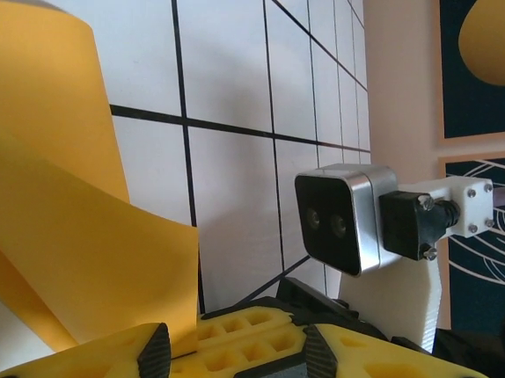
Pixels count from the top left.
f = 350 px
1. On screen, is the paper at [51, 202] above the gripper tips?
yes
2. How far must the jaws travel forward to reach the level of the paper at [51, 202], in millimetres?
14
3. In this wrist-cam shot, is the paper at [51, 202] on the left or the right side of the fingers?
left
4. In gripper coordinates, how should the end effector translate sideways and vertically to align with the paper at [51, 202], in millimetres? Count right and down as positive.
[-50, -34]
